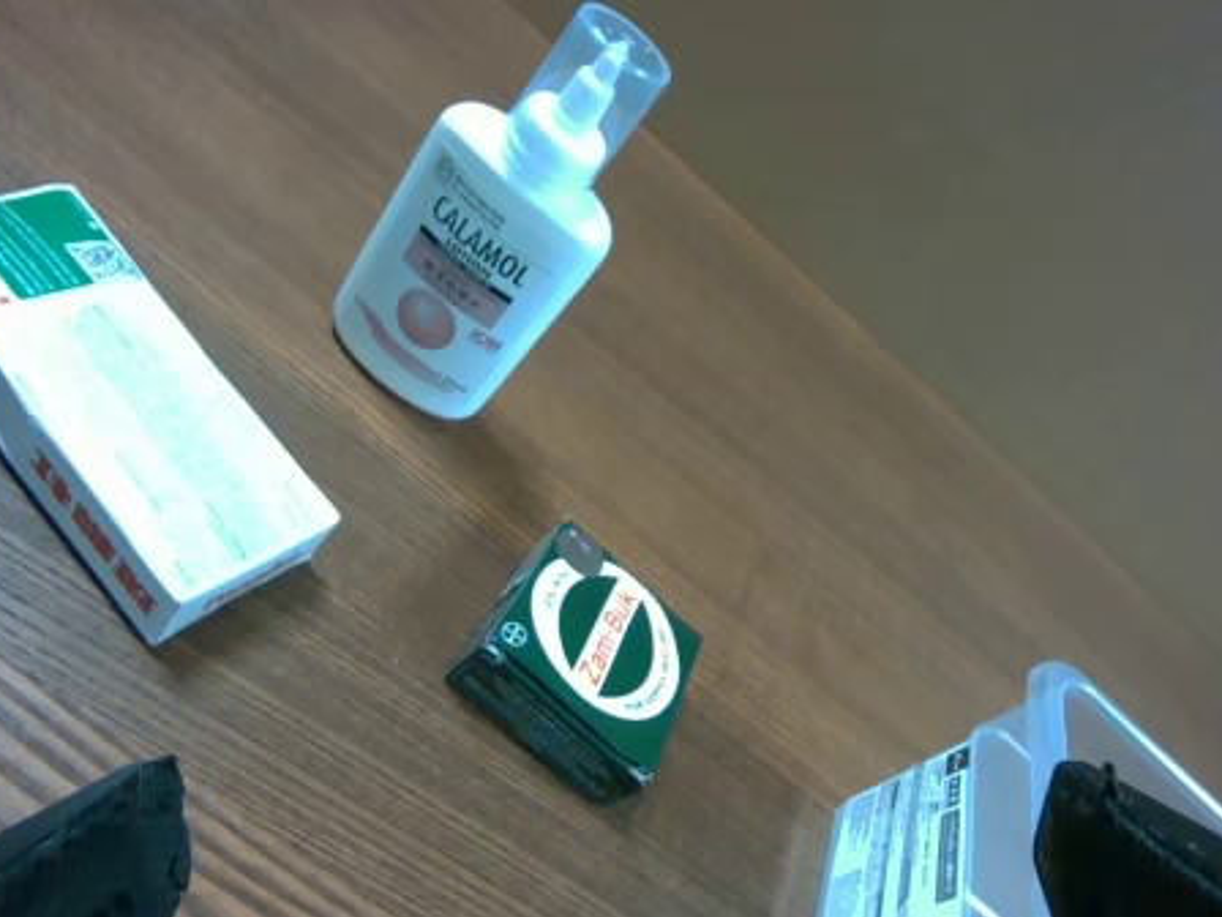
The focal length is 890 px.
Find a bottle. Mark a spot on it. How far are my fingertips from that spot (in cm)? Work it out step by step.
Where the fingertips would meet: at (609, 807), depth ≈ 9.5 cm
Bottle: at (486, 246), depth ≈ 26.0 cm
Ahead = object depth - fingertip depth = 26.0 - 9.5 = 16.5 cm
Right of the fingertips ≈ -3.8 cm
Down from the fingertips ≈ -10.6 cm
Straight-line distance = √(ahead² + right² + down²) = √(16.5² + (-3.8)² + (-10.6)²) = 20.0 cm
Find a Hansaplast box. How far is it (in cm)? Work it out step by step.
Location: (576, 664)
Edge pixels: (502, 596), (669, 732)
Apparent size = √((669 - 502)² + (732 - 596)²) = 215 px
True size ≈ 6.3 cm
Distance from the camera = focal length × true size / apparent size = 890 × 6.3 / 215 = 26.1 cm
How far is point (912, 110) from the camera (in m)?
0.53
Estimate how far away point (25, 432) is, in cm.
20.2
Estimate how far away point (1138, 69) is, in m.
0.49
